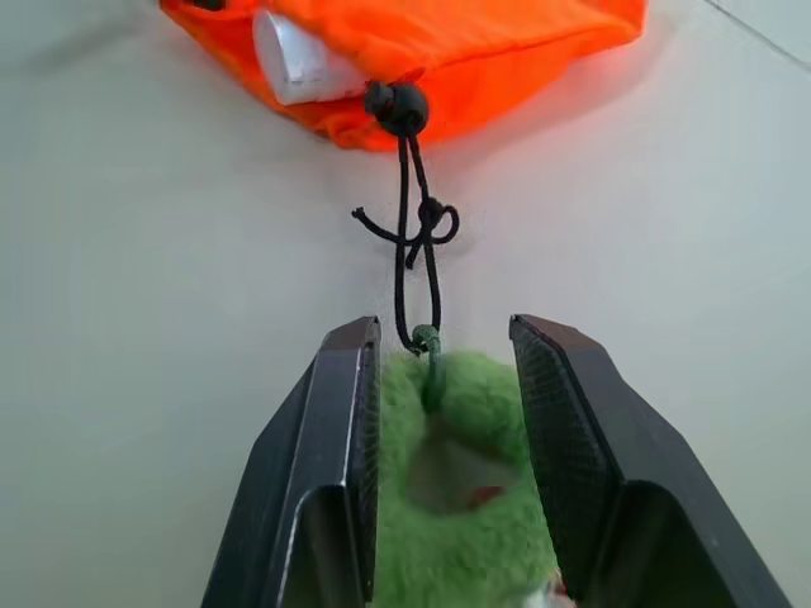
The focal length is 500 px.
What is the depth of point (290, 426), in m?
0.066
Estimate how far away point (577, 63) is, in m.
0.217
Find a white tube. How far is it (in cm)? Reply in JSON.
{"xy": [302, 61], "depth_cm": 16.4}
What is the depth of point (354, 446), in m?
0.063
